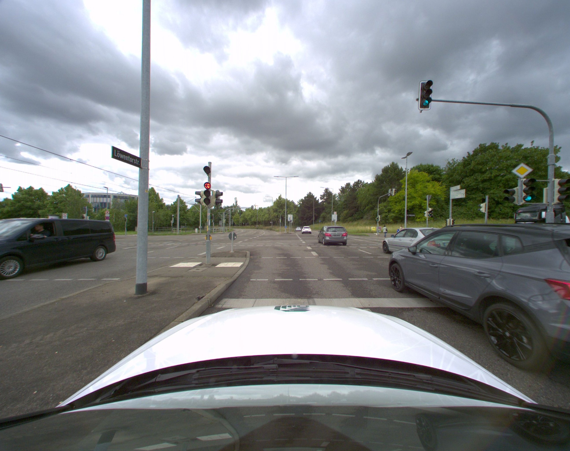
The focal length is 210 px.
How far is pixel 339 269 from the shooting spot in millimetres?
7259

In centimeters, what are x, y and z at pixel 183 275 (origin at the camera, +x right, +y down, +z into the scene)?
(-317, 154, 643)

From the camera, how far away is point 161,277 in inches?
244

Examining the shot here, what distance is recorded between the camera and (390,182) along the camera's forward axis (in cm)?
5187

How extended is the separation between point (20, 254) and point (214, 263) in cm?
578

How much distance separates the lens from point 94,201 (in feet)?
226

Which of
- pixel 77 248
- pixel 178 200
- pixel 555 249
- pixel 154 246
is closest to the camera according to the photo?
pixel 555 249

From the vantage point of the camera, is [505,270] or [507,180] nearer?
[505,270]

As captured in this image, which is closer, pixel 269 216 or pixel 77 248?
pixel 77 248

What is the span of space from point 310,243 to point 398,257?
1397 cm

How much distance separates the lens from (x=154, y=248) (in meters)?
15.2

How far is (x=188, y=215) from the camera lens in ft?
231

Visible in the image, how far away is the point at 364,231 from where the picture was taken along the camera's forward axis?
38765 mm

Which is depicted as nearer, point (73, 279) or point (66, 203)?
point (73, 279)

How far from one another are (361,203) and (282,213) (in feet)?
86.1

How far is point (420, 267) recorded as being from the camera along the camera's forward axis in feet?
12.9

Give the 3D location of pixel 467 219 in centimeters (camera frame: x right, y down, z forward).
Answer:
(3431, -81, 4097)

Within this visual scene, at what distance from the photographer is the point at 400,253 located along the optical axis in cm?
478

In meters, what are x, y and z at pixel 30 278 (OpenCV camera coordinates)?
(-7.78, 1.62, 6.42)

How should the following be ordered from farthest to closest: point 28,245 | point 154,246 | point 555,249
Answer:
point 154,246, point 28,245, point 555,249

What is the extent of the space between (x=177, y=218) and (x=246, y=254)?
219ft

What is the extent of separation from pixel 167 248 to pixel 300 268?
11.5m

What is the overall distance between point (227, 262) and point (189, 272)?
1.92m
